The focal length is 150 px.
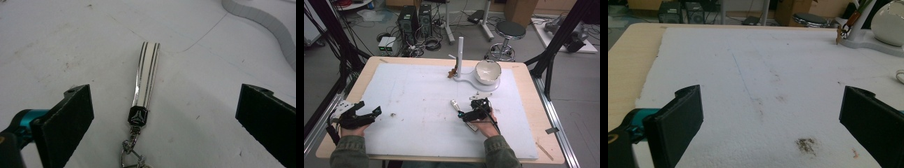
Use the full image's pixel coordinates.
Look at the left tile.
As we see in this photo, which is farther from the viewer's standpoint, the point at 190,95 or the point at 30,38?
the point at 30,38

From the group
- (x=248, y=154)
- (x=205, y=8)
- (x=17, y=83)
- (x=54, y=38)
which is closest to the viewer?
(x=248, y=154)

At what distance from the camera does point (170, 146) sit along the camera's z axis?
4.96 inches

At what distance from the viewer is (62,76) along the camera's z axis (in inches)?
6.52

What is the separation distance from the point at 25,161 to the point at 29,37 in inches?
6.30

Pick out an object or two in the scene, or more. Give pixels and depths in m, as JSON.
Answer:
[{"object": "key fob", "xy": [146, 80], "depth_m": 0.143}]

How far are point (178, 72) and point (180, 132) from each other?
0.202ft

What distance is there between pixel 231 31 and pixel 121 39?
0.141 metres

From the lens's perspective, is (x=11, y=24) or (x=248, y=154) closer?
(x=248, y=154)

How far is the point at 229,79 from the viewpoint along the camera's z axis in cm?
15.7

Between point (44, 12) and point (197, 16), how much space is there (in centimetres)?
22.8

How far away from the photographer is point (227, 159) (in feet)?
0.392

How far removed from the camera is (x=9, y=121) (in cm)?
13.9

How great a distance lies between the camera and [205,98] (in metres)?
0.147

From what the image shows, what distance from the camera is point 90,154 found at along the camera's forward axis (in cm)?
12.4

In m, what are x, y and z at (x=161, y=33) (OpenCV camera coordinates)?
(0.017, -0.064, 0.194)

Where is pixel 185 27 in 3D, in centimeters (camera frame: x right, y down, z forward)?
(4.9, -7.3, 19.9)

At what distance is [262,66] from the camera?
0.163 m
